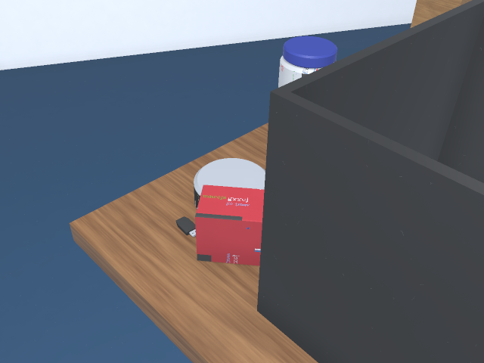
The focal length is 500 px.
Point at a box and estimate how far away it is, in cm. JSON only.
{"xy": [229, 224], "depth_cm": 46.0}
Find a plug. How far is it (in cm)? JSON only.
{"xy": [187, 226], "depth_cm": 52.6}
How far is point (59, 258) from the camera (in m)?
1.643
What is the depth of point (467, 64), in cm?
50.9
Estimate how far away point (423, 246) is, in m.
0.275
